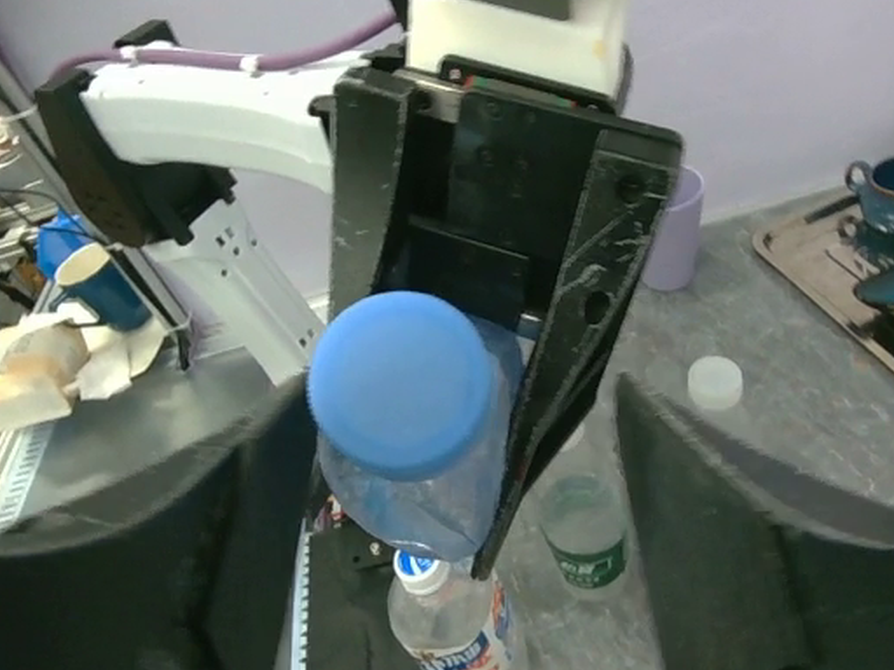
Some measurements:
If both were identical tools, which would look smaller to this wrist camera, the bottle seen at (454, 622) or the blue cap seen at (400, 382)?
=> the bottle
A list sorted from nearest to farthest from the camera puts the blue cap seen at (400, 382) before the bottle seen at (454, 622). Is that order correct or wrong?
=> correct
